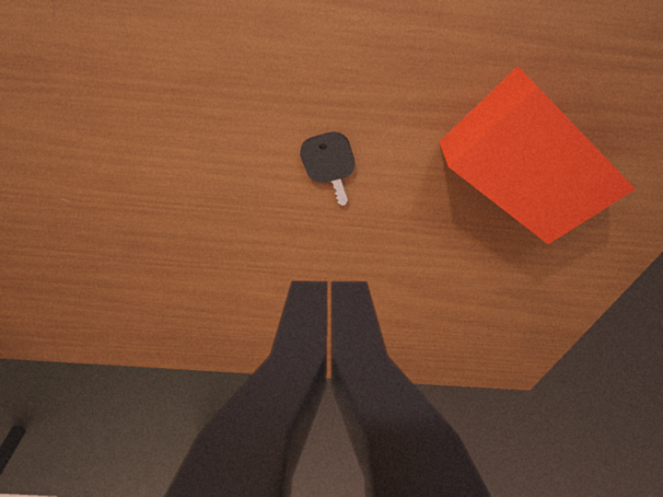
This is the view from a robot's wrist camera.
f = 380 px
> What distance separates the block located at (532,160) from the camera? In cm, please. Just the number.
17.8
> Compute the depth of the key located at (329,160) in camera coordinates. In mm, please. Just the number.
205
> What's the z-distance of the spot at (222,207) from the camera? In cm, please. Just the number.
23.4
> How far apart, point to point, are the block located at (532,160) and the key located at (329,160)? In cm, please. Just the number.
10.0
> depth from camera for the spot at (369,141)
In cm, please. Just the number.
20.1
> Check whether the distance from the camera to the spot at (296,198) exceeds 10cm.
Yes
